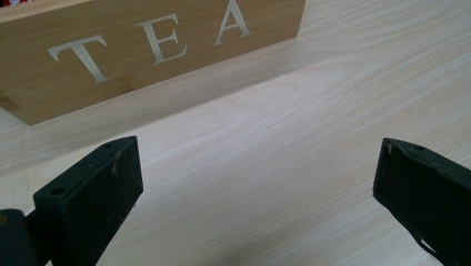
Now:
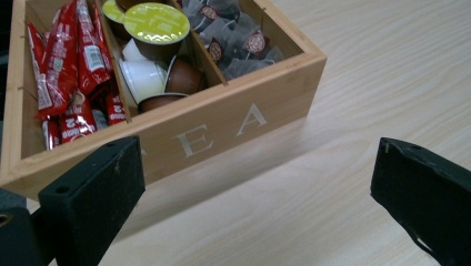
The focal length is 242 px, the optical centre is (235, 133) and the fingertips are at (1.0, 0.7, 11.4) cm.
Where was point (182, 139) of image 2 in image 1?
[148, 30]
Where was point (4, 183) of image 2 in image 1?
out of view
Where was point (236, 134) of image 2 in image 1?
[214, 43]
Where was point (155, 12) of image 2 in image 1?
out of view
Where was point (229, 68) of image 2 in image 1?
out of view
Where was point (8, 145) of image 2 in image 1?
out of view
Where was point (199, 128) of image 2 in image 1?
[168, 17]
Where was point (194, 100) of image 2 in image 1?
out of view
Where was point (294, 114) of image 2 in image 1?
[282, 30]
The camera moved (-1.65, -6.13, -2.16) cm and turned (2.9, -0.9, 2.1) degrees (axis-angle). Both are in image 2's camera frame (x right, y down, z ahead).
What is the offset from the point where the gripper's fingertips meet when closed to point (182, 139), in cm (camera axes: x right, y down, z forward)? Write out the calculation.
Same point in image 1: (148, 30)
Lens distortion: small
Corrected for the turn = (148, 30) rotated by (-2.9, 0.9, -2.1) degrees = (151, 48)
Disparity in y = 48 - 139 = -91 px
Pixels from centre = 48 - 133 = -85 px
Depth = (focal length × move down - pixels from centre × move ahead) / disparity = (242 × (-6.13) - (-85) × (-2.16)) / (-91) = (-1483.46 - 183.6) / (-91) = -1667.06 / (-91) = 18.3 cm
Right of the camera = (x - centre x) × depth / focal length = (182 - 235) × 18.3 / 242 = -4.0 cm
Down from the camera = (y - centre y) × depth / focal length = (139 - 133) × 18.3 / 242 = 0.5 cm
Offset = (right, down, depth) - fingertips = (-4.0, 0.5, 18.3) - (1.0, 0.7, 11.4) = (-5.0, -0.2, 6.9) cm
Would the fingertips close on that exact spot? no
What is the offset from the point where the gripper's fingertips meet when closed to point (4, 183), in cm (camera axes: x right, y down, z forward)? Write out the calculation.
Same point in image 1: out of view, so can't triangulate
Depth by eye ≈ 14.2 cm
Right of the camera ≈ -13.7 cm
Down from the camera ≈ 3.0 cm
Offset = (right, down, depth) - fingertips = (-13.7, 3.0, 14.2) - (1.0, 0.7, 11.4) = (-14.7, 2.3, 2.8) cm
Would the fingertips close on that exact spot? no
